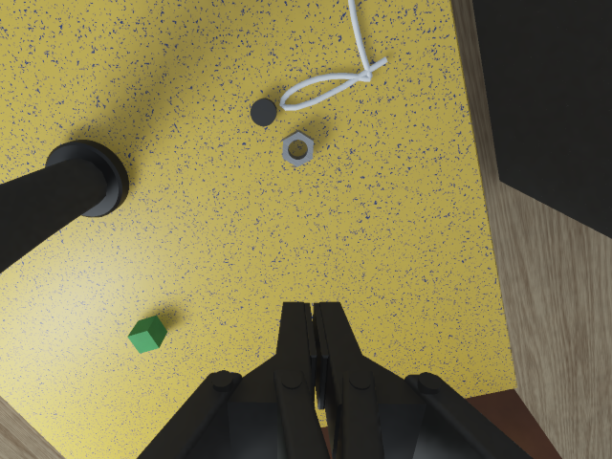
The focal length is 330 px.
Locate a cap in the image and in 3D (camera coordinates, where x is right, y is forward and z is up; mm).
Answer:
(263,112), at (-45, 335, 120)

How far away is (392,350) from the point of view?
0.49 metres

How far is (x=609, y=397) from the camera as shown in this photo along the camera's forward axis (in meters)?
1.54

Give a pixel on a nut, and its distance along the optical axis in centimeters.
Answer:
(297, 159), 35.5 centimeters

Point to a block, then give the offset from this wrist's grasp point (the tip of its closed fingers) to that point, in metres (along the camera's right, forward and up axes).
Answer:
(147,334), offset (-0.218, 0.324, -0.112)

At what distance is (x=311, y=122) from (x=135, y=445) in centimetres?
65.0

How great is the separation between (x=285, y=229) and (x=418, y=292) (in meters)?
0.20

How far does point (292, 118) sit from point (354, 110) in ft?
0.21

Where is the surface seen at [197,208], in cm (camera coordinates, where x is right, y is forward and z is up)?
(-13.4, 39.1, 2.5)

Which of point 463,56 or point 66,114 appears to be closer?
point 66,114

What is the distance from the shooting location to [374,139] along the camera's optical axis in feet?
1.19

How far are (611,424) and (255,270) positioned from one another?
2022 mm

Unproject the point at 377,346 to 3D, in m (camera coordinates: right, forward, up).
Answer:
(0.100, 0.486, -0.169)

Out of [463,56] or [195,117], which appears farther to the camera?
[463,56]

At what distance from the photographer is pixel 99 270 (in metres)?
0.42

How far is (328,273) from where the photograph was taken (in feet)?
1.42

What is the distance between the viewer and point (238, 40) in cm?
31.9

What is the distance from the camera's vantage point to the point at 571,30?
648 millimetres

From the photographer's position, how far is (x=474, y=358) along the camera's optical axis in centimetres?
49.6

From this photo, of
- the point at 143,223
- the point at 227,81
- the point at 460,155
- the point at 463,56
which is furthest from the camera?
the point at 463,56
